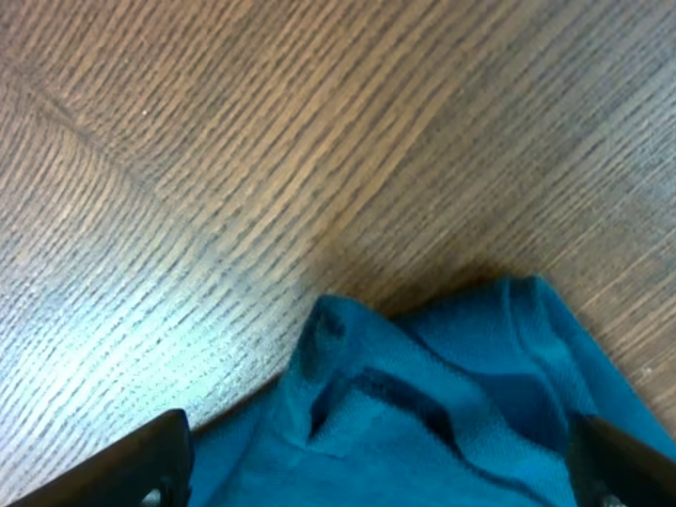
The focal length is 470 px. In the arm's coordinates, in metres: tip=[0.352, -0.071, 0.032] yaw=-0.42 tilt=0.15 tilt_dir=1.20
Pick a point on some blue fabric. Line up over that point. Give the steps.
Blue fabric: pixel (404, 430)
Where the gripper would land: (389, 368)
Offset right in the image: about 0.004 m
Offset up in the image: about -0.018 m
Image right, in the arm's axes = (cos(yaw), sin(yaw)) = (cos(-0.42), sin(-0.42)) = (0.913, -0.408)
Image up, in the arm's axes = (-sin(yaw), cos(yaw)) = (0.408, 0.913)
Move = offset right * image right + offset up * image up = 0.004 * (0.913, -0.408) + (-0.018) * (0.408, 0.913) = (-0.004, -0.018) m
New position = tip + move = (0.352, -0.071) + (-0.004, -0.018) = (0.348, -0.089) m
Distance to move = sqrt((-0.004)^2 + (-0.018)^2) = 0.018 m
Already lined up (within 0.02 m)? 0.018 < 0.02, so yes
